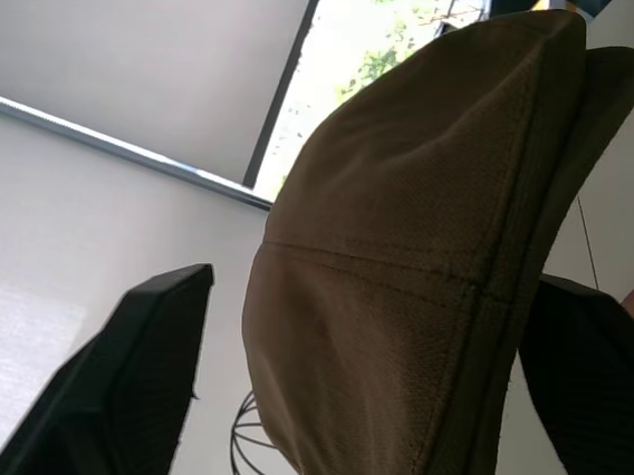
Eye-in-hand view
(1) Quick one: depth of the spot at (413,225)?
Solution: 8.6 cm
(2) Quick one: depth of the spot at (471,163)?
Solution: 7.8 cm
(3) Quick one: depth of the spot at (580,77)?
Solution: 7.8 cm
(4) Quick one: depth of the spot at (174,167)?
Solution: 95.5 cm
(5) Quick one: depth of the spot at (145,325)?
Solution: 6.9 cm
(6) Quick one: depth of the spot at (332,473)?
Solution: 11.2 cm
